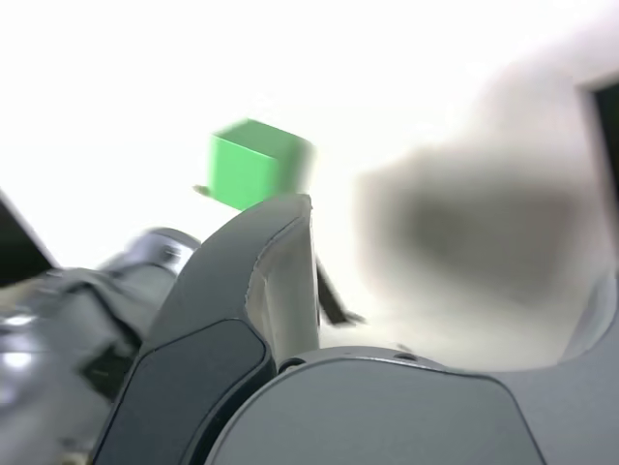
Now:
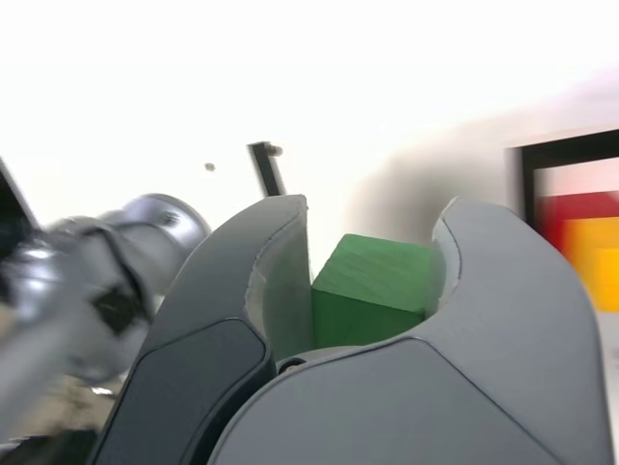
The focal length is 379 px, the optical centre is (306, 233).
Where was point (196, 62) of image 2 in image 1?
[161, 73]
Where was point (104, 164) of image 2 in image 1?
[104, 204]
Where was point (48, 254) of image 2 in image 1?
[27, 320]
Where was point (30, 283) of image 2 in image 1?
[6, 358]
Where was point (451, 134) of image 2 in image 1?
[485, 95]
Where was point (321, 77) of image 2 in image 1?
[299, 57]
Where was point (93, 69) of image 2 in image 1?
[69, 105]
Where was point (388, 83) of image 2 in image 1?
[385, 45]
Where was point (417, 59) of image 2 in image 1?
out of view
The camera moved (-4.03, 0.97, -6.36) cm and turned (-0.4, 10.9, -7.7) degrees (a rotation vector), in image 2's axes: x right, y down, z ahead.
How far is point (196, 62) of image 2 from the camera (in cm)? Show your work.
Match in image 1: (161, 73)
Lens distortion: small
Without the rotation = (161, 73) rotated by (0.4, -10.9, 7.7) degrees = (97, 30)
Parallax in x = 97 - 196 = -99 px
Pixels from centre = 97 - 306 = -209 px
Depth = (focal length * move right - pixels from centre * move ahead) / parallax = (379 * (-4.03) - (-209) * (-6.36)) / (-99) = (-1527.37 - 1329.24) / (-99) = -2856.61 / (-99) = 28.9 cm
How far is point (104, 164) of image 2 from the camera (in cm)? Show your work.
Match in image 1: (104, 204)
Lens distortion: small
Without the rotation = (104, 204) rotated by (0.4, -10.9, 7.7) degrees = (7, 162)
Parallax in x = 7 - 104 = -97 px
Pixels from centre = 7 - 306 = -299 px
Depth = (focal length * move right - pixels from centre * move ahead) / parallax = (379 * (-4.03) - (-299) * (-6.36)) / (-97) = (-1527.37 - 1901.64) / (-97) = -3429.01 / (-97) = 35.4 cm
